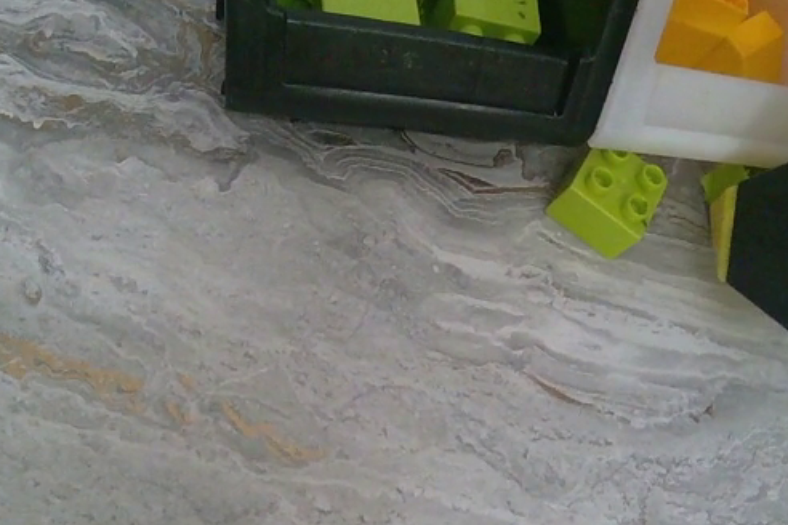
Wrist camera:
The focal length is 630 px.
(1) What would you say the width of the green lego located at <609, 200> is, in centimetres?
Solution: 3.2 cm.
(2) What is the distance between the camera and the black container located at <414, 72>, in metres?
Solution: 0.187 m.
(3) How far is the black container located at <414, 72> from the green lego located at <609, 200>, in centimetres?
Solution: 8.3 cm.
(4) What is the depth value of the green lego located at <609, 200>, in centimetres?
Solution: 22.0 cm.
